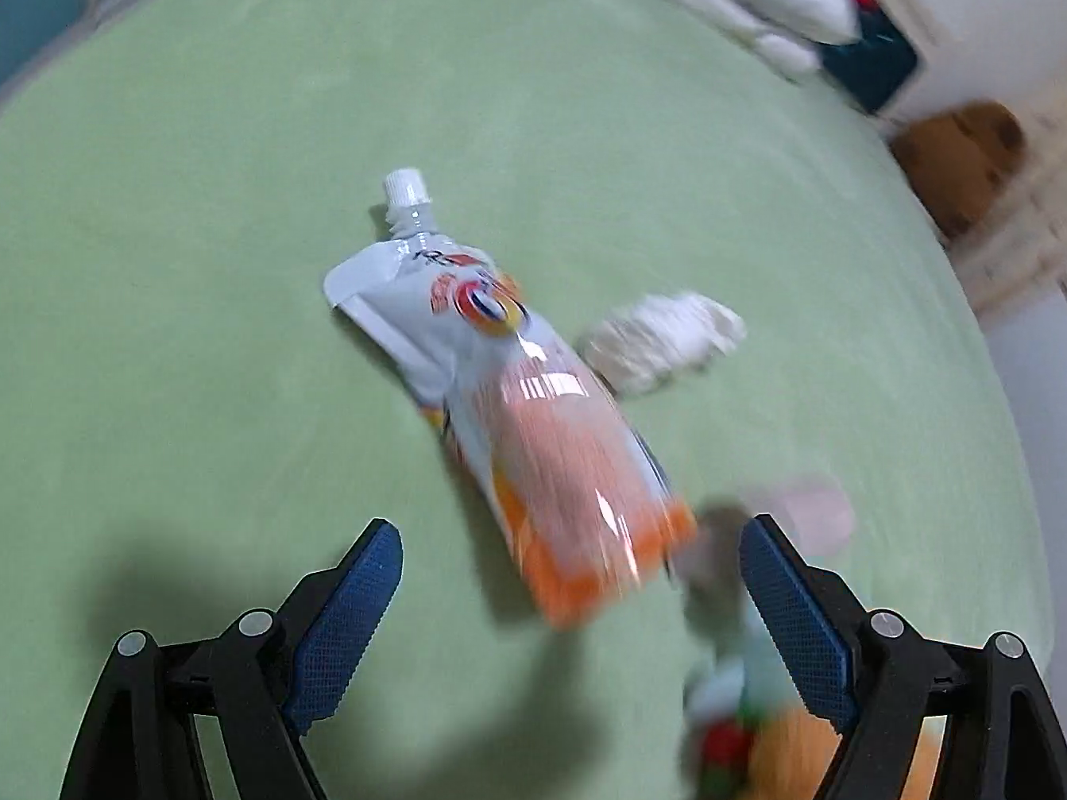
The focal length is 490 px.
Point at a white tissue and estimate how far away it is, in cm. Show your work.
Position in the image: (664, 336)
Endpoints: (643, 299), (678, 370)
Span in pixels = √((678 − 643)² + (370 − 299)²) = 79 px
Actual span ≈ 3.5 cm
Distance = focal length × actual span ÷ span in pixels = 490 × 3.5 ÷ 79 = 21.7 cm
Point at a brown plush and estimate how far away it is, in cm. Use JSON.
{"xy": [960, 156], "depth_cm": 134.1}
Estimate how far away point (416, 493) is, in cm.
14.8
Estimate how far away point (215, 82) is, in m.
0.16
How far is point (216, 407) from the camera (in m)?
0.12
